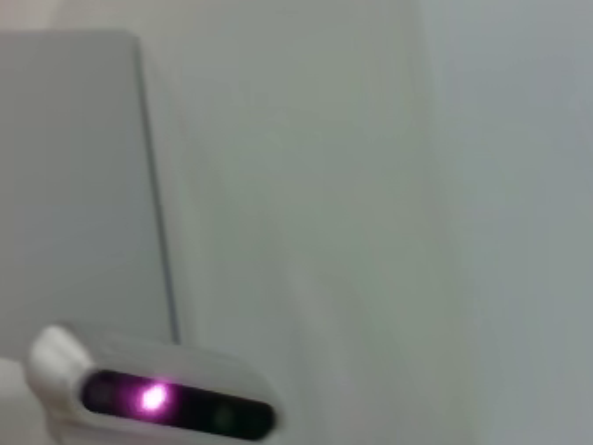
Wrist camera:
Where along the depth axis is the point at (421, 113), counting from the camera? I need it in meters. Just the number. 1.153
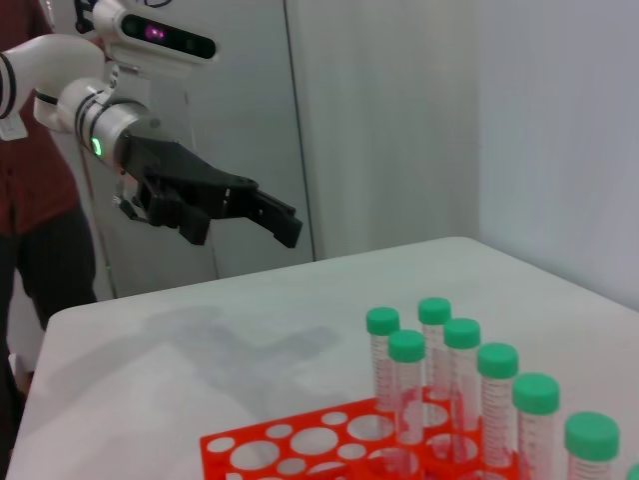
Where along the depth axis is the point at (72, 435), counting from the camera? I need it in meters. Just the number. 0.482
